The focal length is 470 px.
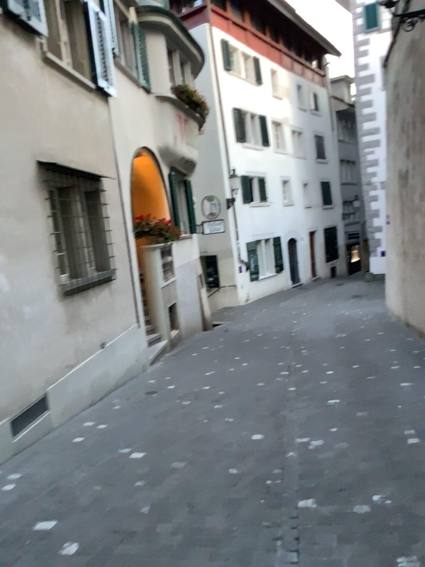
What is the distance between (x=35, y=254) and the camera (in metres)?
4.80

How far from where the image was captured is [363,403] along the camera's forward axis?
475 cm

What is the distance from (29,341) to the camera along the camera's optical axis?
4.54m

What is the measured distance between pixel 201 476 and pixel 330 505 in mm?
972

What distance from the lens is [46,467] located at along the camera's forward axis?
3.73 meters

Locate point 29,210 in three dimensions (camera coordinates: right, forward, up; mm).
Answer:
(-1843, 4723, 674)

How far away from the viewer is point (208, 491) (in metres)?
3.13

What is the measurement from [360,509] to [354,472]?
53cm

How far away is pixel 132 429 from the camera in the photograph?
4.55m

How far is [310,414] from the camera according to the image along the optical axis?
4660 millimetres

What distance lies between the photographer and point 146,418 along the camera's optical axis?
16.1 ft

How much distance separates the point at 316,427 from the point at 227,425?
0.85 metres

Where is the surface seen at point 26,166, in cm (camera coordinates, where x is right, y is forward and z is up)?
(-185, 469, 111)

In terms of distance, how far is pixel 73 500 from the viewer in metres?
3.11

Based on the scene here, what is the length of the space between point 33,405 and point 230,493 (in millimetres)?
2410

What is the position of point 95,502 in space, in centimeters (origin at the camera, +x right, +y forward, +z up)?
(-76, 306, -147)
